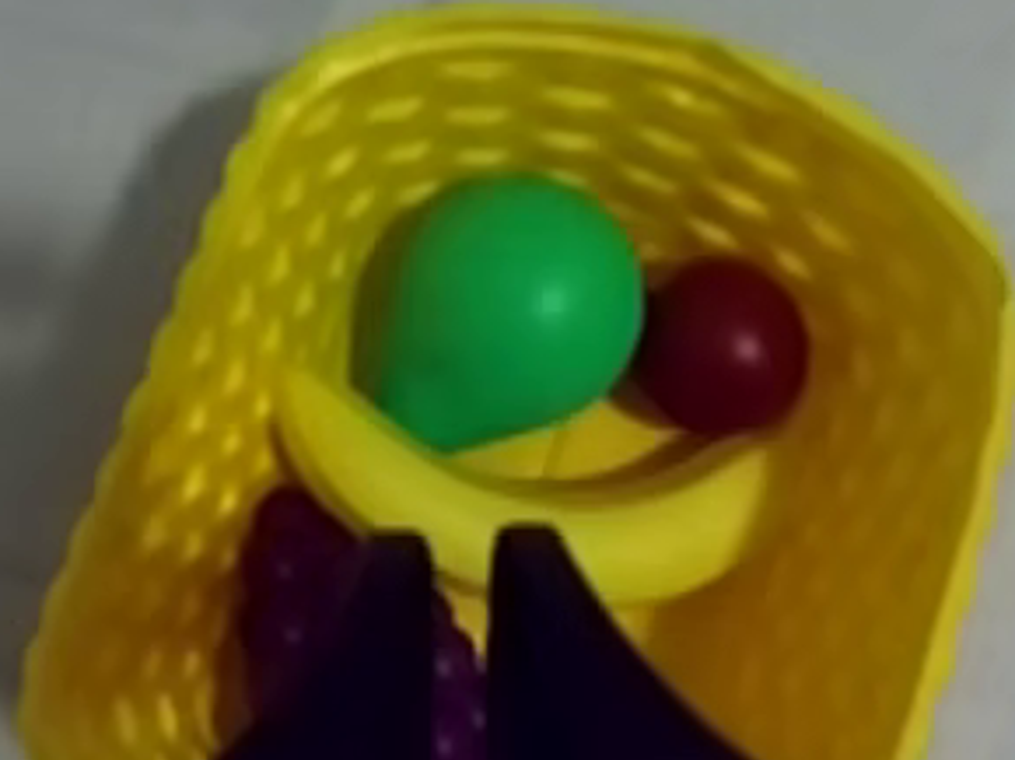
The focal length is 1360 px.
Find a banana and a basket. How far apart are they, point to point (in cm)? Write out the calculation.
Banana: at (656, 520), depth ≈ 35.6 cm
Basket: at (736, 159), depth ≈ 35.1 cm
Gap across the image ≈ 9.9 cm
Depth gap = 35.6 - 35.1 = 0.5 cm
Straight-line distance = √(gap across the image² + depth gap²) = √(9.9² + 0.5²) = 9.9 cm
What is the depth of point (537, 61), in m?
0.334
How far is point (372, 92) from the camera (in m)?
0.335
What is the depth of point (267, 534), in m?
0.357
